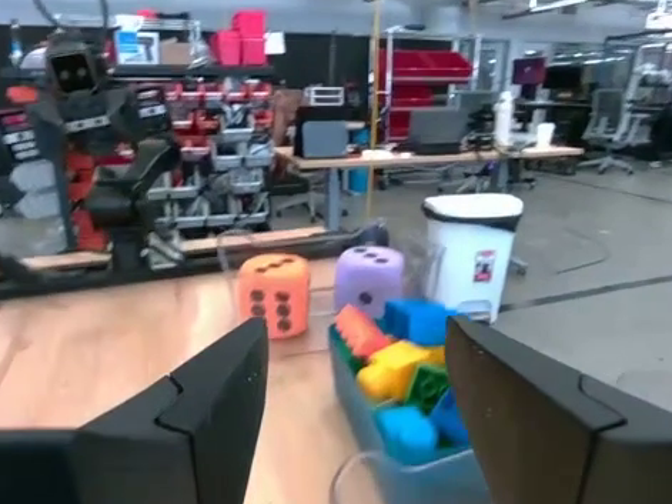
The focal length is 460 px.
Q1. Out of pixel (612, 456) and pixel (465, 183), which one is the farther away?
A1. pixel (465, 183)

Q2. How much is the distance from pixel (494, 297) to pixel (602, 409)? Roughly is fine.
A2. roughly 8 feet

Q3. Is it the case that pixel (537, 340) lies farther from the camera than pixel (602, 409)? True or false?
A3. true

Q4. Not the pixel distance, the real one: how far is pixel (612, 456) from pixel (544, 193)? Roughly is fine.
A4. roughly 17 feet

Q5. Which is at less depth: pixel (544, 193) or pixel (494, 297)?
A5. pixel (494, 297)

